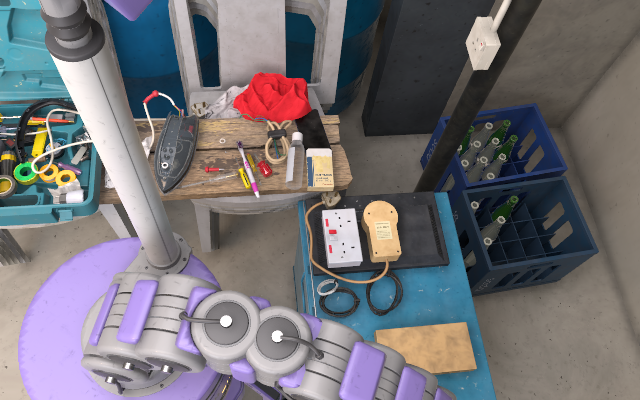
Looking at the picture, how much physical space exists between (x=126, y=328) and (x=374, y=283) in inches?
32.14

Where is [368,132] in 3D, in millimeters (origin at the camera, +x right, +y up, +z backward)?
(197, 274, -2300)

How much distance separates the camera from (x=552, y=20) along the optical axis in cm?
183.0

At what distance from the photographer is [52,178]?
138.0 centimetres

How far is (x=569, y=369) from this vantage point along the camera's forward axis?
1.961 meters

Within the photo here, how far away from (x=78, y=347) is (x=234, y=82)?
0.915 meters

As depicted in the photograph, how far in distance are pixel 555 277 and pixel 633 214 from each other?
13.79 inches

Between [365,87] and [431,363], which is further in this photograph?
[365,87]

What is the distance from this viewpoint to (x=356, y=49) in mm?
2015

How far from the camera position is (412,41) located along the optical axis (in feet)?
6.048

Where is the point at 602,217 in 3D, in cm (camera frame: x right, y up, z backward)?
(109.0, -6.8, -218.8)

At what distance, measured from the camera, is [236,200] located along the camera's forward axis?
148.3cm

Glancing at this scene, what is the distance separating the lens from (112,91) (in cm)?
57.5

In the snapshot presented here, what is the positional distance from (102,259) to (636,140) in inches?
71.00

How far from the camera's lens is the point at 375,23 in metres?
2.012

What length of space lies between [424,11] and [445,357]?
1.022 meters

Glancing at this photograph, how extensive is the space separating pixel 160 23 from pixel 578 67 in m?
1.470

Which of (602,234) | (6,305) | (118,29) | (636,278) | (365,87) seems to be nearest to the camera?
(118,29)

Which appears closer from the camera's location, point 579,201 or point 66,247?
point 66,247

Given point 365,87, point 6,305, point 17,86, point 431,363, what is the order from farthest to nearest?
1. point 365,87
2. point 6,305
3. point 17,86
4. point 431,363

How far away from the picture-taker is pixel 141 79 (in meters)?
1.780

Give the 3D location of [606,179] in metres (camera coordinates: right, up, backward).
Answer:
(1.086, 0.078, -2.150)

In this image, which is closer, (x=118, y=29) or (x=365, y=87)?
(x=118, y=29)
